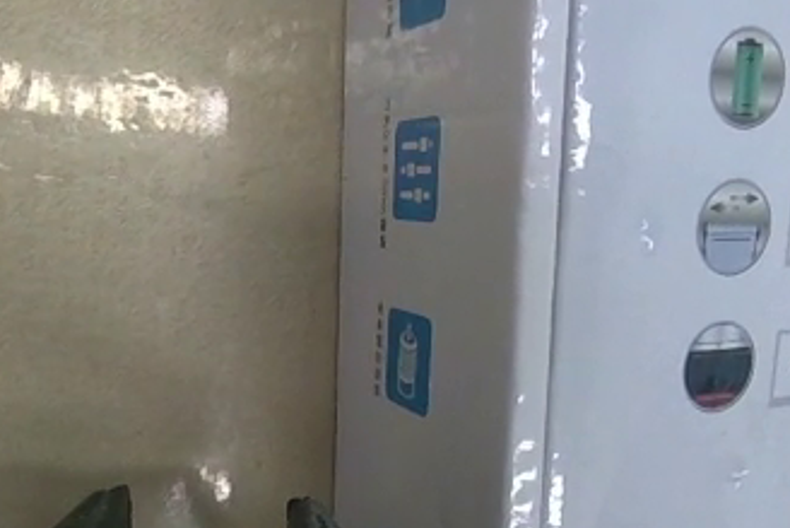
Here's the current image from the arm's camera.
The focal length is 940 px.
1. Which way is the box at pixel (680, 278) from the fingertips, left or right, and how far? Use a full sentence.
In the left-right direction, the box is displaced from the claw by 67 mm to the right.
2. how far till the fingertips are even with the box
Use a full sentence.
For the fingertips to be even with the box, the arm must advance 14 mm.
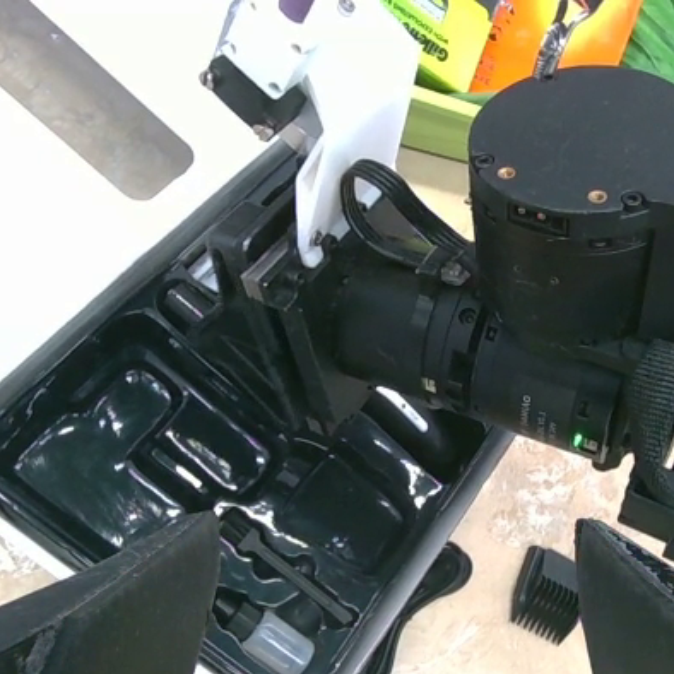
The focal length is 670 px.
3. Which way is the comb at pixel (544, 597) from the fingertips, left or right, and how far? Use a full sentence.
In the left-right direction, the comb at pixel (544, 597) is displaced from the claw by 82 mm to the right.
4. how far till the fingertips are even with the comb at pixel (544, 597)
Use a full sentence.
For the fingertips to be even with the comb at pixel (544, 597), the arm must advance 118 mm.
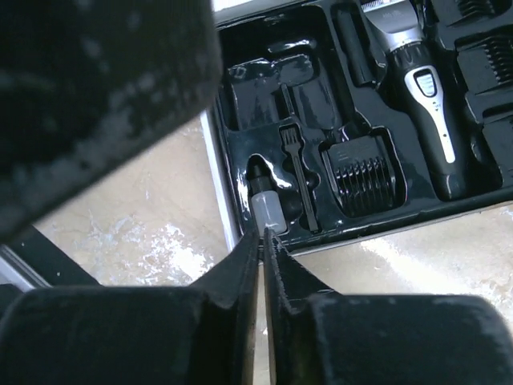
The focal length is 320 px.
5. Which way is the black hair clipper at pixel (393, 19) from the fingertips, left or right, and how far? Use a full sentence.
In the left-right direction, the black hair clipper at pixel (393, 19) is displaced from the claw by 109 mm to the right.
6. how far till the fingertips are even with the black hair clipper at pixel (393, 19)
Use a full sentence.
For the fingertips to be even with the black hair clipper at pixel (393, 19), the arm must advance 198 mm.
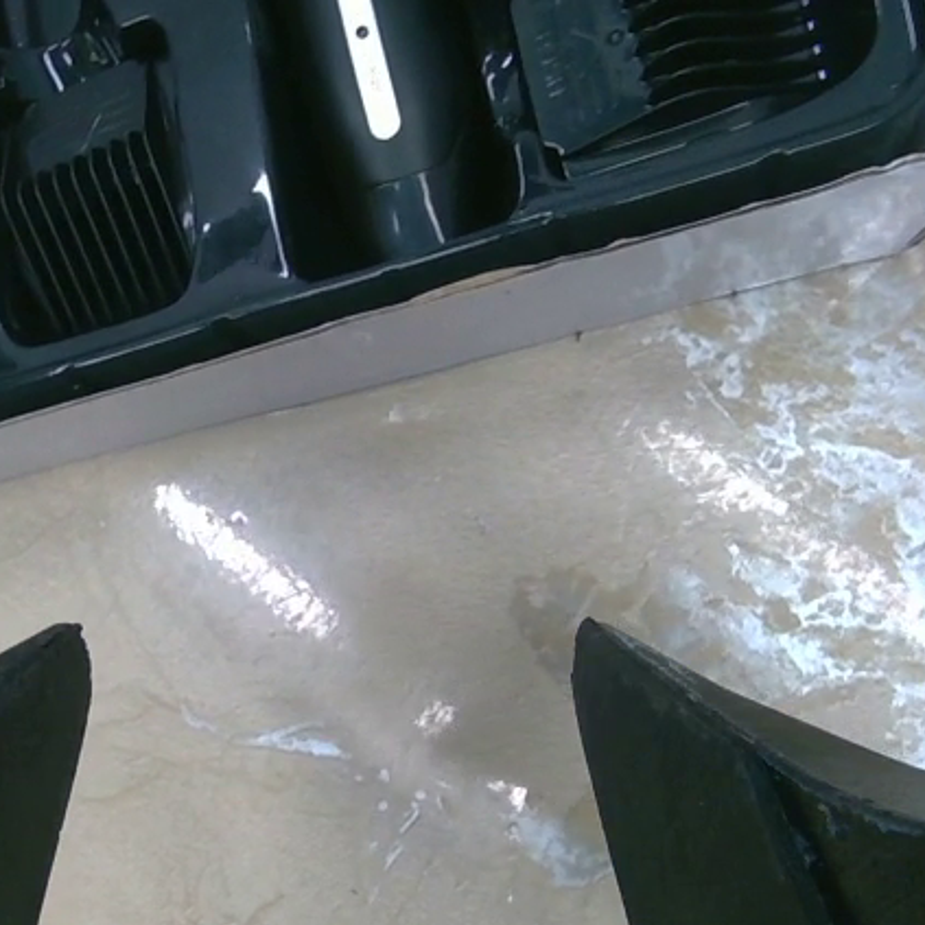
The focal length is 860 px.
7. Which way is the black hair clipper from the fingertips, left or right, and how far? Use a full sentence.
In the left-right direction, the black hair clipper is displaced from the claw by 12 mm to the right.
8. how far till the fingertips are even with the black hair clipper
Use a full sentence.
For the fingertips to be even with the black hair clipper, the arm must advance 94 mm.
